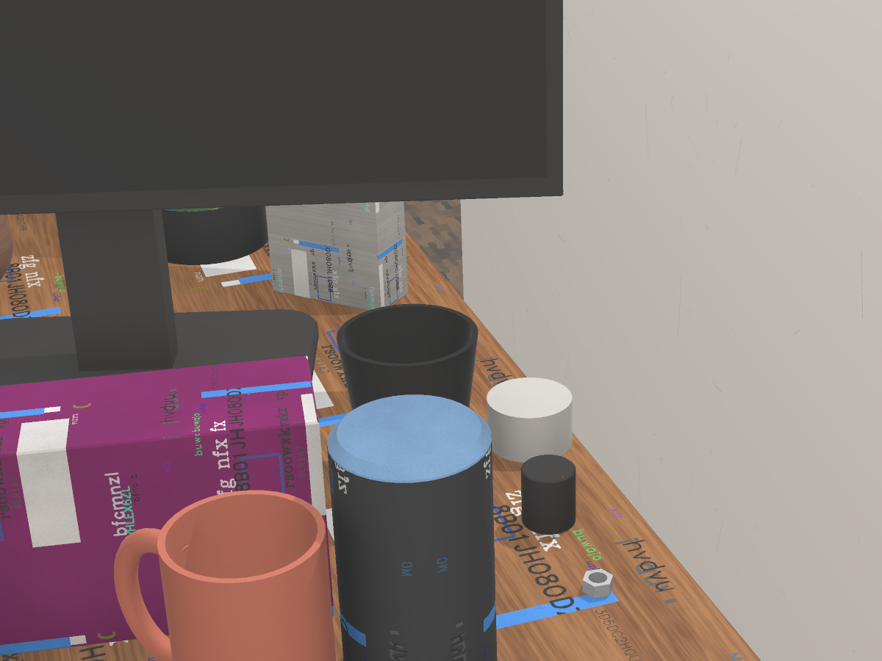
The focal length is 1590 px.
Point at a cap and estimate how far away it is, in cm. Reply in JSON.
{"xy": [529, 419], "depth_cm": 83.4}
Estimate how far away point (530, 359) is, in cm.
153.2
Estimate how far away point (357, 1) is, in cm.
83.3
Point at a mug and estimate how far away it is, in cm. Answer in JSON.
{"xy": [236, 607], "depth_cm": 59.4}
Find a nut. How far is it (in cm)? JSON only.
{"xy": [597, 583], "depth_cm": 73.4}
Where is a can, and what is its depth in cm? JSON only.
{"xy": [414, 531], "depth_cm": 61.9}
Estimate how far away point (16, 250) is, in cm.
113.7
